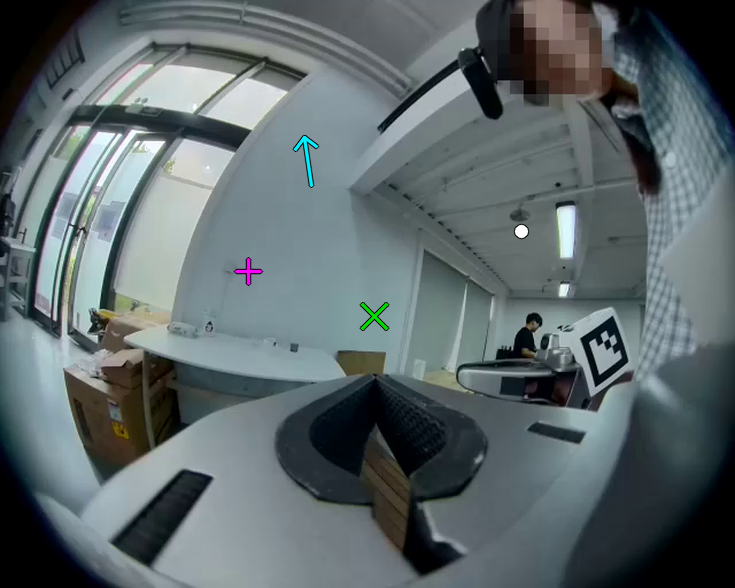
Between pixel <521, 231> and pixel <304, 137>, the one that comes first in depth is pixel <304, 137>.
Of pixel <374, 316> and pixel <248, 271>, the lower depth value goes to pixel <248, 271>.
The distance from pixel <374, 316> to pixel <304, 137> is 2.09 m.
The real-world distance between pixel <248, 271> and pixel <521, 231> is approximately 3.39 m.
